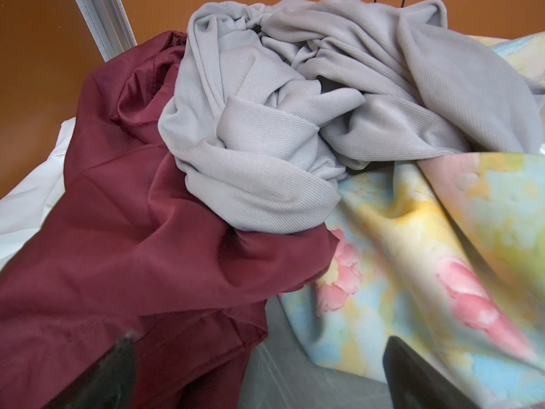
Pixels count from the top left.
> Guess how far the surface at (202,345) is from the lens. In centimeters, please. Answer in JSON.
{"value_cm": 12.1}
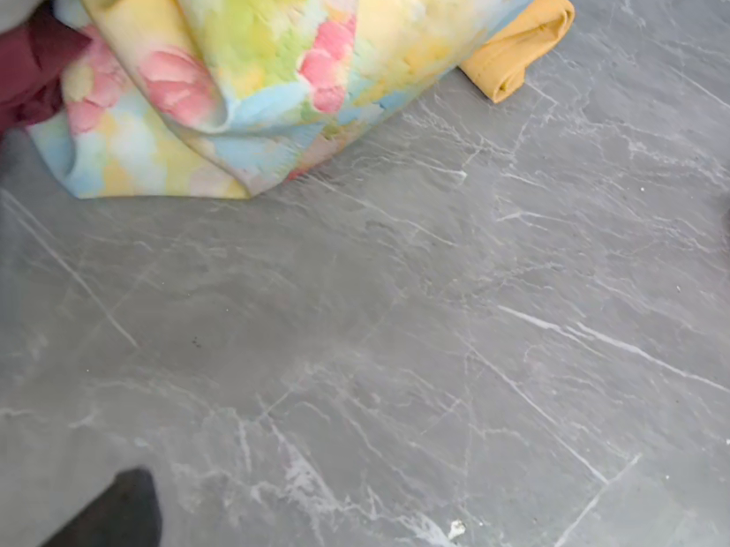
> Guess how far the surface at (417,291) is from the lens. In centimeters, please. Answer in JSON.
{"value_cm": 29.3}
